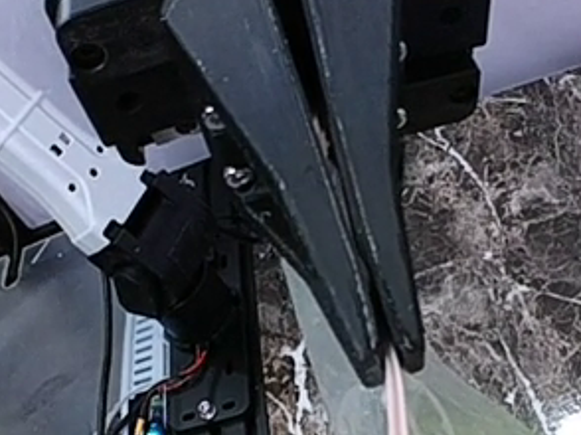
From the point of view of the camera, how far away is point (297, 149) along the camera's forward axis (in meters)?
0.116

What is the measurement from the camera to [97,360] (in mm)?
589

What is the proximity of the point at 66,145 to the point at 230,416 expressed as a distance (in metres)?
0.228

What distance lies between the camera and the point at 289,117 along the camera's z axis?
11.7cm

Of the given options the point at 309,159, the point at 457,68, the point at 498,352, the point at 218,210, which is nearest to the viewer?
the point at 309,159

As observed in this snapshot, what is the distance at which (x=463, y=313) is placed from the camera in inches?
18.98

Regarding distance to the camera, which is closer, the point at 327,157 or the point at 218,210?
the point at 327,157

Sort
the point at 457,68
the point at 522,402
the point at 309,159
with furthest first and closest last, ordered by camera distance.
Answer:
1. the point at 522,402
2. the point at 457,68
3. the point at 309,159

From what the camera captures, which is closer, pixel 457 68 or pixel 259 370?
pixel 457 68

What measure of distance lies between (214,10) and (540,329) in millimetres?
394

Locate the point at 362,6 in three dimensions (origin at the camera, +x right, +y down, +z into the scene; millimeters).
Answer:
(13, -39, 121)

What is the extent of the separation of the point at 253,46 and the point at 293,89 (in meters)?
0.011

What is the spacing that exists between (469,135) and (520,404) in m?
0.273

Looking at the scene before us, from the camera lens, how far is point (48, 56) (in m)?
0.606

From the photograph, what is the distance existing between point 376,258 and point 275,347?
428mm

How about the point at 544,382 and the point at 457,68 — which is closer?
the point at 457,68

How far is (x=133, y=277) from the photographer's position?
18.17 inches

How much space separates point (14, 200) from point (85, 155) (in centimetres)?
33.2

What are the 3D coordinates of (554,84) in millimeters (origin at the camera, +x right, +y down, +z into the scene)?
(250, -130, 606)

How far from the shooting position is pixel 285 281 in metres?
0.567

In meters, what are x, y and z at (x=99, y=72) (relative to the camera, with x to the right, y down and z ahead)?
(-0.042, -0.031, 0.141)

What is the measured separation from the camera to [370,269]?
112 mm

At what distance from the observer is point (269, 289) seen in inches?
22.43
